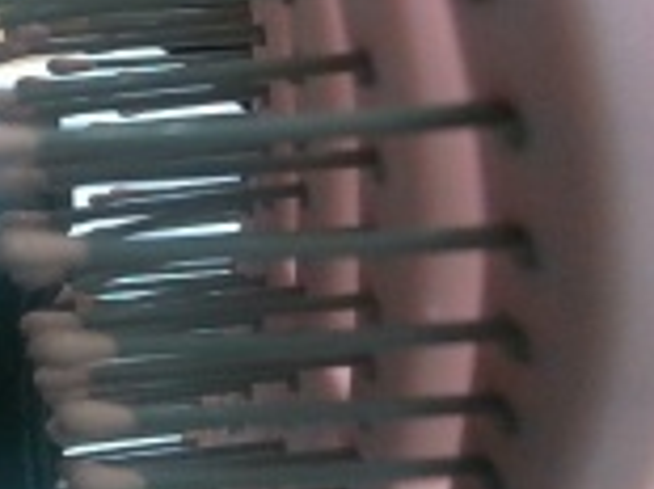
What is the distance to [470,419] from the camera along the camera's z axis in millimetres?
65

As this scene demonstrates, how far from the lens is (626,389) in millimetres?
58

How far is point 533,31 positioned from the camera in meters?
0.050

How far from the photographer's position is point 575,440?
0.200ft

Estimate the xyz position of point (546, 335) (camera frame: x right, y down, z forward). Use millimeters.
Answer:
(12, 5, 58)

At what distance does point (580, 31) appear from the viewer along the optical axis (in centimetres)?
4.9

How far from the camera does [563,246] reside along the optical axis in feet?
0.180

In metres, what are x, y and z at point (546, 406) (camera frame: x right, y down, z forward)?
(0.013, 0.010, 0.061)

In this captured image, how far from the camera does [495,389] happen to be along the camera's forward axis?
2.48 inches

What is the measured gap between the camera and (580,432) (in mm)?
61

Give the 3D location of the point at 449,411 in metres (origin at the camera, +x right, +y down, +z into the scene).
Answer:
(0.007, 0.011, 0.064)

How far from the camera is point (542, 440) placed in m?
0.062
